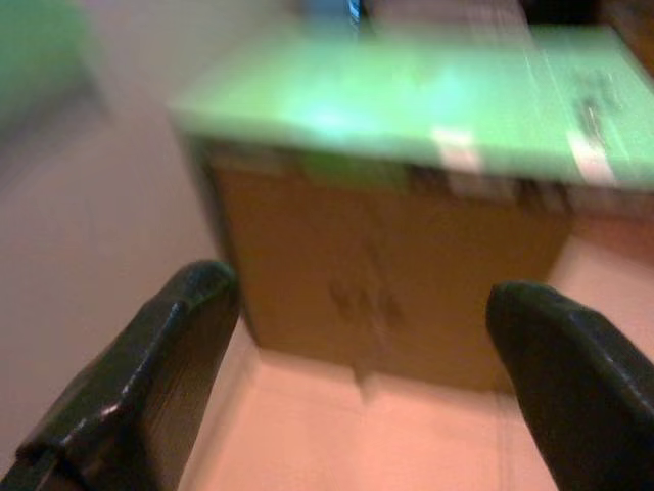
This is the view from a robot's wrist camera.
Measured from the camera, the surface at <441, 444> is 31 inches away.
Measured from the camera, the surface at <215, 280> is 3 inches away.
Measured from the camera, the surface at <233, 467> is 31 inches away.
Measured from the camera, the surface at <226, 319> is 4 inches away.
Measured from the camera, the surface at <519, 157> is 17 inches away.
Measured from the camera, the surface at <456, 163> is 19 inches away.
The distance separating the surface at <456, 163> and the surface at <226, 319> is roughly 17 inches.
